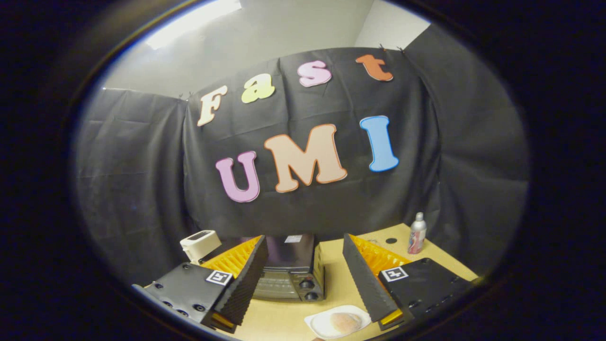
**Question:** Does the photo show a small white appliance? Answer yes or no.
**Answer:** Yes.

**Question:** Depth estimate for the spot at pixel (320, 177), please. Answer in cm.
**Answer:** 72.6

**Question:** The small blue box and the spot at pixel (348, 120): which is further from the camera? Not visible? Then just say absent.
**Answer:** absent

